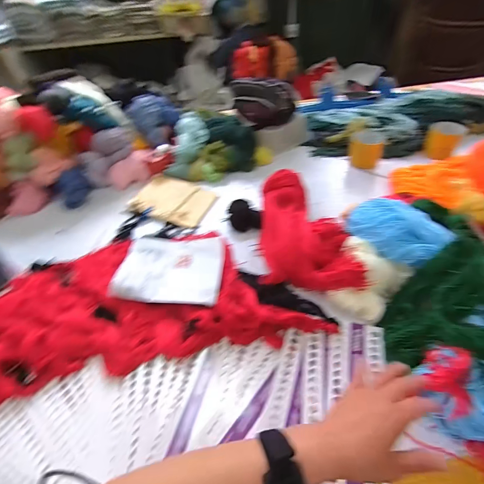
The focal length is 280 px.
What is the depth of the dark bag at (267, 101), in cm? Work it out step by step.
Edge pixels: (233, 100), (297, 100)
Real size ≈ 19.9 cm
Size in the image = 297 − 233 = 64 px
Distance from the camera = focal length × real size / size in the image = 280 × 19.9 / 64 = 87.1 cm
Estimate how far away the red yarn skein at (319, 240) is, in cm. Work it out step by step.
Edge pixels: (295, 172), (295, 286)
Real size ≈ 25.1 cm
Size in the image = 286 − 172 = 114 px
Distance from the camera = focal length × real size / size in the image = 280 × 25.1 / 114 = 61.6 cm
